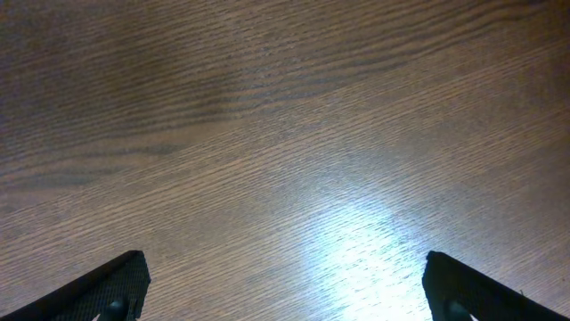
**Question:** Assess if the spot at [121, 250] is at a larger distance from the camera than the spot at [386, 275].
**Answer:** nope

**Question:** Estimate how far from the lens the spot at [267, 88] is. In meters, please.
**Answer:** 0.19 m

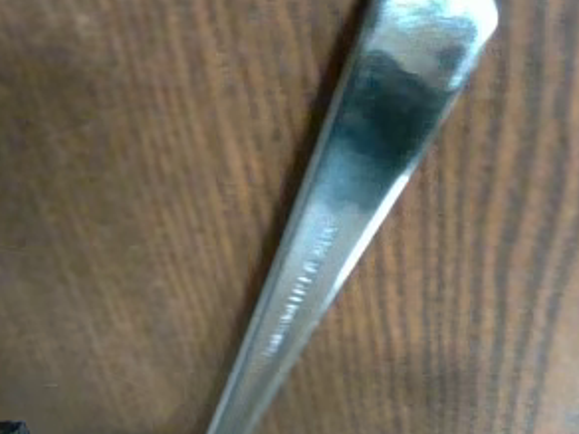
**Question:** Estimate how far from the lens the spot at [256, 284] is. In meters, please.
**Answer:** 0.13 m

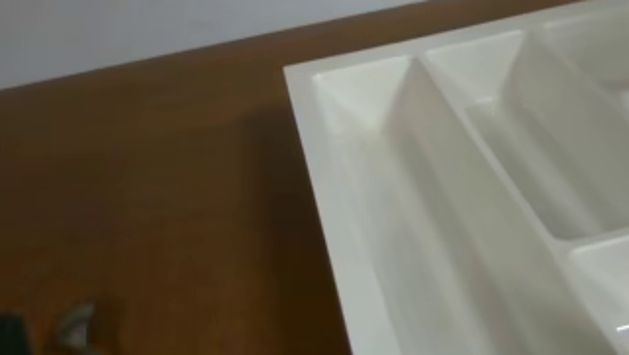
**Question:** Estimate how far from the lens the spot at [87, 93] is. In meters, please.
**Answer:** 0.57 m

